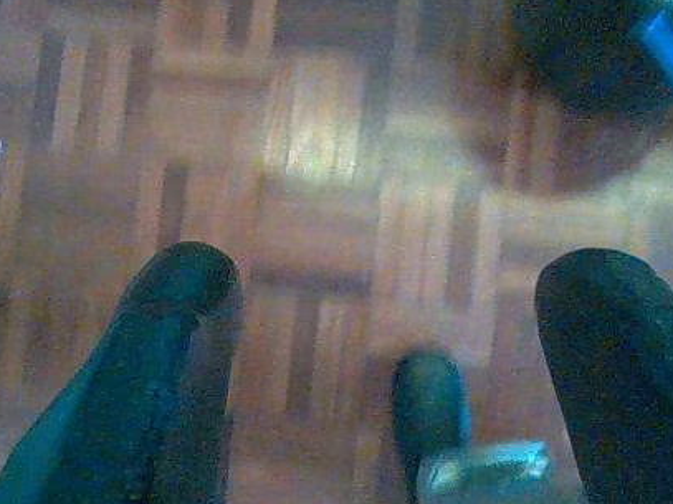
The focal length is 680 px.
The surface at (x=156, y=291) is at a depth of 0.082m.
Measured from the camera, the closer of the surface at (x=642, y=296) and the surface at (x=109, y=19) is the surface at (x=642, y=296).
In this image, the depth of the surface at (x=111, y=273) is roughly 0.682m.
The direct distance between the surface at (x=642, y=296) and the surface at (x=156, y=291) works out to 0.060m.
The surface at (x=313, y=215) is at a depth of 0.670m.
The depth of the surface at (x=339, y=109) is 0.675m.
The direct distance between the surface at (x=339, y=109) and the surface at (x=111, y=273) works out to 0.284m.
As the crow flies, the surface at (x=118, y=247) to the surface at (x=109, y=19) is 0.238m.
